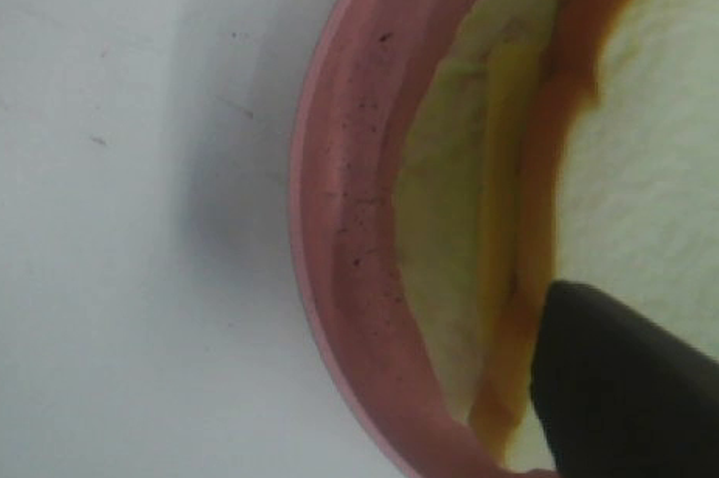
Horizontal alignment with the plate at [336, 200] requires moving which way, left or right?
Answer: right
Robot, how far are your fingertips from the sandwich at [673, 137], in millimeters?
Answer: 123
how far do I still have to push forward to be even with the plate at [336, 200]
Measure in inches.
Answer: 4.0
